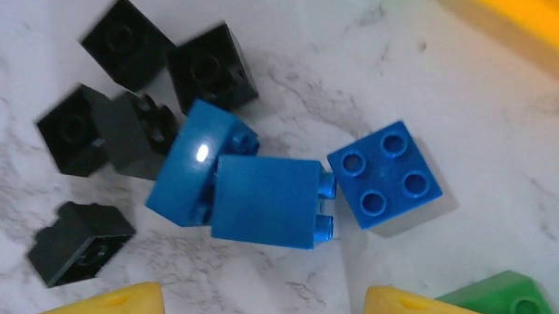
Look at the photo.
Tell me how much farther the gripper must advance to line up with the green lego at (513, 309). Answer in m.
About 0.017 meters.
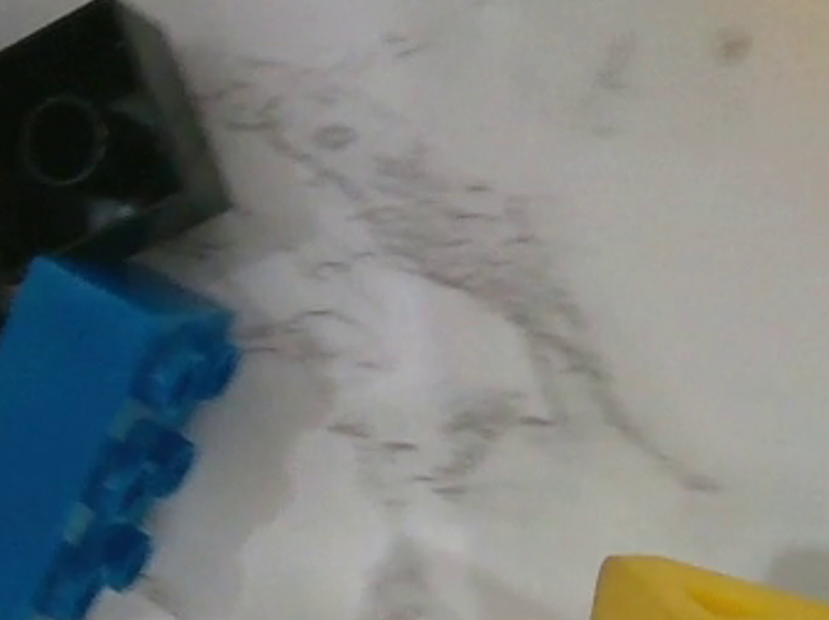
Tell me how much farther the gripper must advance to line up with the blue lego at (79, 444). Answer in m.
About 0.030 meters.
